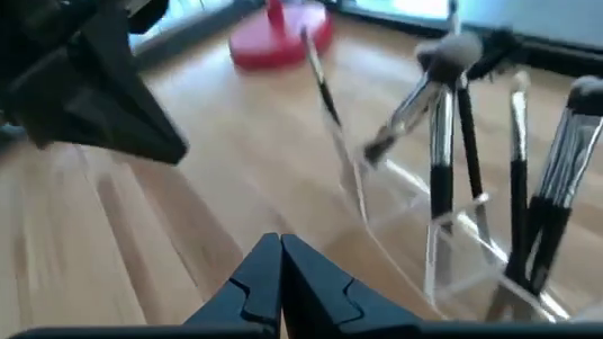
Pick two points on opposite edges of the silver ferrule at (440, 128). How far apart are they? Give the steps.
Real size ≈ 4.4 cm
Edges: (439, 164), (443, 87)
Size in pixels = √((443 - 439)² + (164 - 87)²) = 77 px
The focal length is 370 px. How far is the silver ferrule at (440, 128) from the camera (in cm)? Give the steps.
Distance = focal length · real size / size in pixels = 370 · 4.4 / 77 = 21.1 cm
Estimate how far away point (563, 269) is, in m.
0.21
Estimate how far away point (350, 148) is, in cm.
33.8
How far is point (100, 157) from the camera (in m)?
0.47
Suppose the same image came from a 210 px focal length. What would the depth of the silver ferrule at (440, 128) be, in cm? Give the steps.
Distance = focal length · real size / size in pixels = 210 · 4.4 / 77 = 12.0 cm
